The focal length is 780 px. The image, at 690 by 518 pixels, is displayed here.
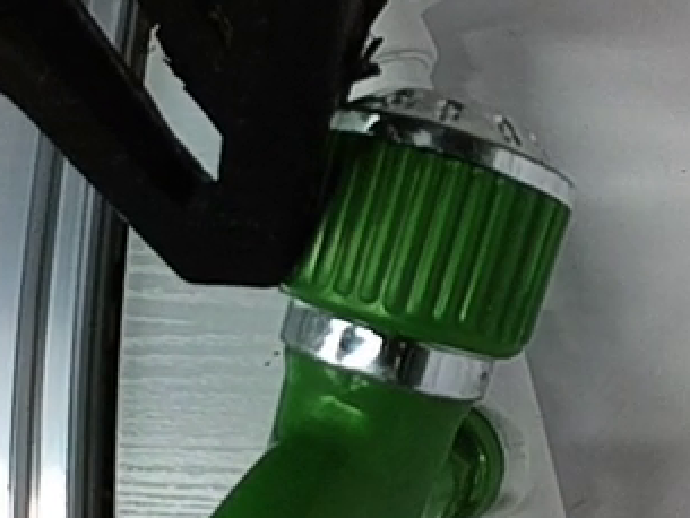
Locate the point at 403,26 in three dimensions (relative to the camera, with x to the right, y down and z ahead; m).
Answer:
(0.016, -0.065, 0.212)

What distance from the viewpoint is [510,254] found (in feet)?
0.29

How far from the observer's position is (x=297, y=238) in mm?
90

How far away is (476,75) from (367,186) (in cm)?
16.3

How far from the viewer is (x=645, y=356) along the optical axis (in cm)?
22.1

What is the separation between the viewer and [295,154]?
0.08 m

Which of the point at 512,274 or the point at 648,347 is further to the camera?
the point at 648,347

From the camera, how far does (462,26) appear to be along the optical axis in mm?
244

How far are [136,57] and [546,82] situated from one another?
132mm

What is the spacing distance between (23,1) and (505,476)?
0.414ft

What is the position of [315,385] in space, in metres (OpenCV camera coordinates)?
(-0.004, 0.015, 0.094)

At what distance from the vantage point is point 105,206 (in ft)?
0.75

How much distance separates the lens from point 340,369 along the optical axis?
92 millimetres

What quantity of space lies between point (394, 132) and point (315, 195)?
1.2 cm

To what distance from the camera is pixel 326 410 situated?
0.306 ft

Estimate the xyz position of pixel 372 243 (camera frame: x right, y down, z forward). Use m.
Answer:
(0.003, -0.002, 0.089)

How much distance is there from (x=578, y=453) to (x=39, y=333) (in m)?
0.16

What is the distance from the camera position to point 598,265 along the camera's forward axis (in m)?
0.23

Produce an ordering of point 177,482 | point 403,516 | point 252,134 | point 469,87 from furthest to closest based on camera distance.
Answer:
point 469,87, point 177,482, point 403,516, point 252,134

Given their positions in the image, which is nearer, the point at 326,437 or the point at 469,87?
the point at 326,437

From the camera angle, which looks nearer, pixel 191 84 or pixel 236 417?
pixel 191 84

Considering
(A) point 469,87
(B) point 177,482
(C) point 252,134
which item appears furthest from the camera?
(A) point 469,87

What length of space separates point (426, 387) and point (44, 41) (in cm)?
5.9
